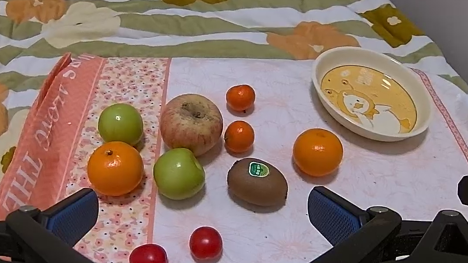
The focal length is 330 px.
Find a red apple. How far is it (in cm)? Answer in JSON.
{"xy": [191, 123], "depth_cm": 34.6}
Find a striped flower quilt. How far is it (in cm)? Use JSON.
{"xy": [143, 5], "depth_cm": 100.1}
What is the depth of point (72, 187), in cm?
35.4
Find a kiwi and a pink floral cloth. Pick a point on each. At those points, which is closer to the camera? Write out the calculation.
Kiwi: at (257, 179), depth ≈ 32.2 cm
Pink floral cloth: at (391, 181), depth ≈ 35.5 cm
Compare the depths: 32.2 < 35.5
Answer: kiwi
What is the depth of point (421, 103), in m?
0.425
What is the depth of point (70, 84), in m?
0.472
